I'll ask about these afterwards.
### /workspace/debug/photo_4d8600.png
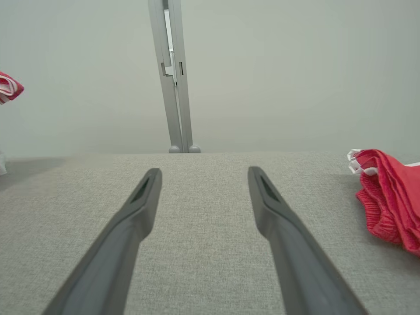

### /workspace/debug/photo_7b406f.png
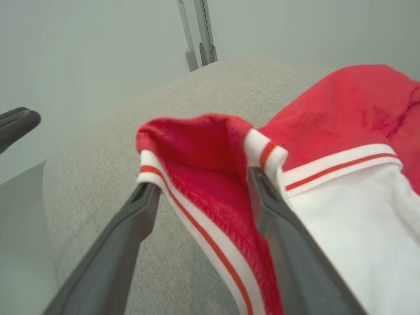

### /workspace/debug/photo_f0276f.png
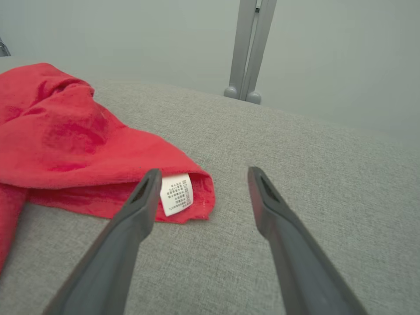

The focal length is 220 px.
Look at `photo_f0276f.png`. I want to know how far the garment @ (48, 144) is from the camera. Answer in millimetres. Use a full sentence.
Looking through the camera, the garment @ (48, 144) is about 166 mm away.
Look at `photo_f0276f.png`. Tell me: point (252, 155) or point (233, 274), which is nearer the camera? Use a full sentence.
Between point (252, 155) and point (233, 274), the one more in the foreground is point (233, 274).
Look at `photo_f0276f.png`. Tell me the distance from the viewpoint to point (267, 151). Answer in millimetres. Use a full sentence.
Measured from the camera, point (267, 151) is 244 mm away.
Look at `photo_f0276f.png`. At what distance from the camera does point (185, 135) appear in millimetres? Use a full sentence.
Seen from the camera, point (185, 135) lies at a depth of 249 mm.
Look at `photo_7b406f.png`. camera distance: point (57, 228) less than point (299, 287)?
no
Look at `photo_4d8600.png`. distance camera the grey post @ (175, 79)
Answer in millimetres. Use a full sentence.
By my estimate, the grey post @ (175, 79) is 624 mm from the camera.
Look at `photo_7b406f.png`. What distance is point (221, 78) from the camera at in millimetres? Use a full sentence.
The image puts point (221, 78) at a depth of 400 mm.
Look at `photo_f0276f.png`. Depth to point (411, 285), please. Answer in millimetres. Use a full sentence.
From where the picture was taken, point (411, 285) is about 157 mm away.
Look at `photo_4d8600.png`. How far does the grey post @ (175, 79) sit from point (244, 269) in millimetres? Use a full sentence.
A string stretched from point (244, 269) to the grey post @ (175, 79) would measure 556 mm.
